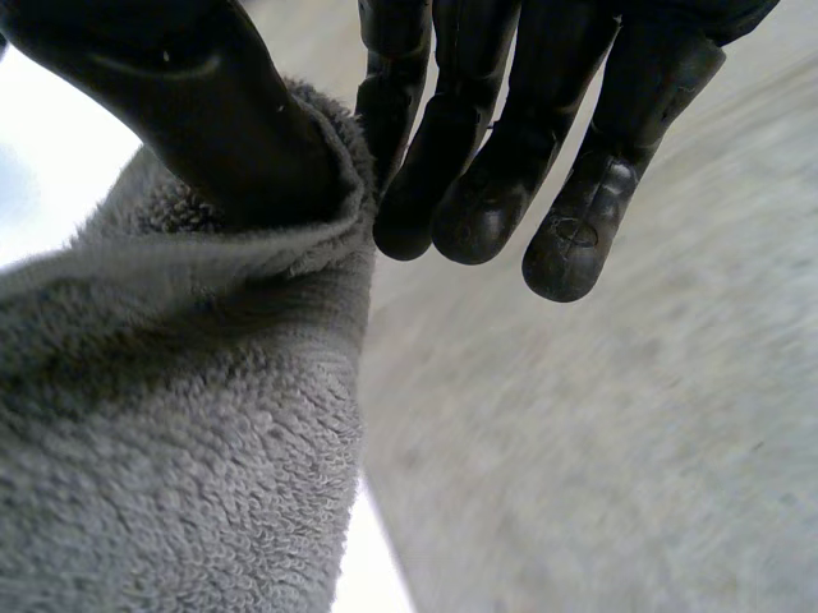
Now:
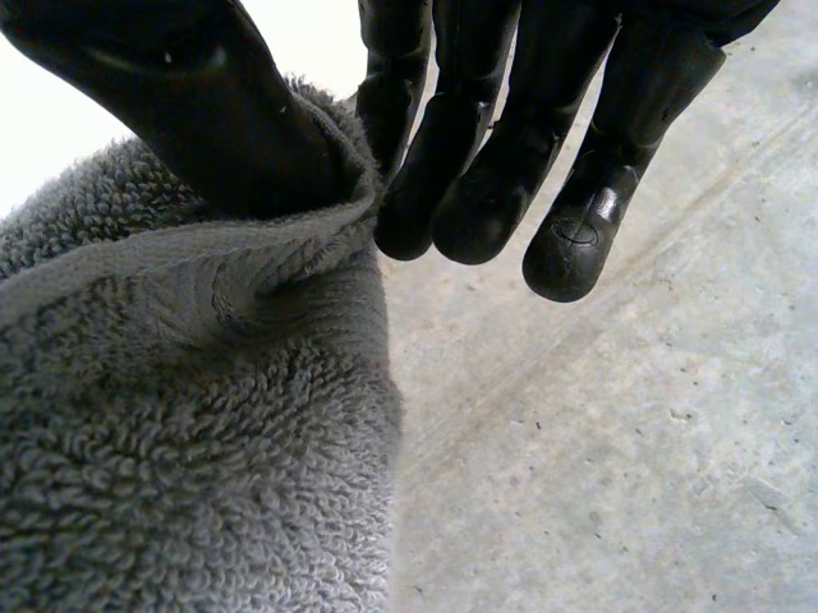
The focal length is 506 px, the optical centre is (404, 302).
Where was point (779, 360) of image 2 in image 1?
out of view
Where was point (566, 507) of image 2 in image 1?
[625, 331]
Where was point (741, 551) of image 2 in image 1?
[807, 411]
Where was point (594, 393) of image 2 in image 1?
[695, 220]
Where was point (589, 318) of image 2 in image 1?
[718, 133]
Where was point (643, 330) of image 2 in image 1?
[782, 157]
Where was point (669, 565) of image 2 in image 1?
[719, 407]
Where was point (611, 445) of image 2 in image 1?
[696, 277]
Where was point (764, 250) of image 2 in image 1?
out of view
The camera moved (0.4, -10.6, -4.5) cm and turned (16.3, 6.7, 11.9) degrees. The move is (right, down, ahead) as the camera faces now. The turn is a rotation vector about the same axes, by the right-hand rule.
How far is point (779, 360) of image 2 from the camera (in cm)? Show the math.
Match in image 1: out of view, so can't triangulate
Depth by eye ~ 61.9 cm
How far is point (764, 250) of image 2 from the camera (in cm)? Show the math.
Match in image 1: out of view, so can't triangulate
Depth by eye ~ 66.4 cm
